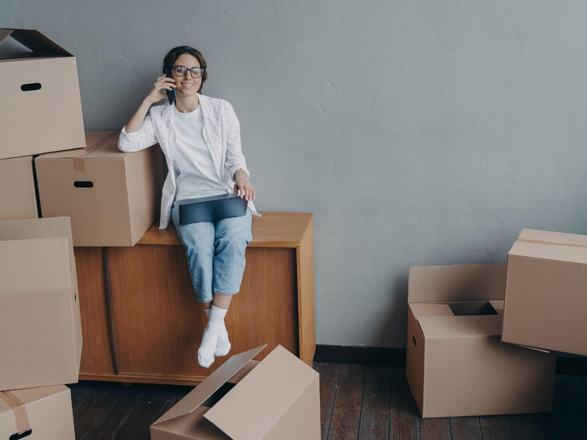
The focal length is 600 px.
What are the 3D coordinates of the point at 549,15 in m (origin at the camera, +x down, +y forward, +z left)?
(-0.69, 2.02, -0.86)

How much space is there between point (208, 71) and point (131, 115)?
360 mm

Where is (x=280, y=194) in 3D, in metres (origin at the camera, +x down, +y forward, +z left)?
(-0.10, 2.33, 0.05)

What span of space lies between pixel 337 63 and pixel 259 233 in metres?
0.67

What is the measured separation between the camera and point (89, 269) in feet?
7.15

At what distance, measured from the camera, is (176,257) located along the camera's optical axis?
2.13 metres

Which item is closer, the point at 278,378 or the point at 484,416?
the point at 278,378

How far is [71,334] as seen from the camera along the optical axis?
5.80 feet

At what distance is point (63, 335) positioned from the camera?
1.76 m

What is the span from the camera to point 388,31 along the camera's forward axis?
2.11 m

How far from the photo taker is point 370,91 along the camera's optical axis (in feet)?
7.12

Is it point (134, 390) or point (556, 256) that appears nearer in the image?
point (556, 256)

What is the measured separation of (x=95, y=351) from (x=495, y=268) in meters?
1.53

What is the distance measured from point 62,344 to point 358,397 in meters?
1.06

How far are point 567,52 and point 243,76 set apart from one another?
44.7 inches

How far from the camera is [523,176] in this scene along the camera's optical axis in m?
2.18

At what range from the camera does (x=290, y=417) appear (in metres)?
1.63

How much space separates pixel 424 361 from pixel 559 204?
774 millimetres

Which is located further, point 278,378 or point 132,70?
point 132,70

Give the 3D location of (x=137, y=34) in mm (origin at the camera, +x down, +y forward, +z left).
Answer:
(-692, 2245, 580)

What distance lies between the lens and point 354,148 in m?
2.24
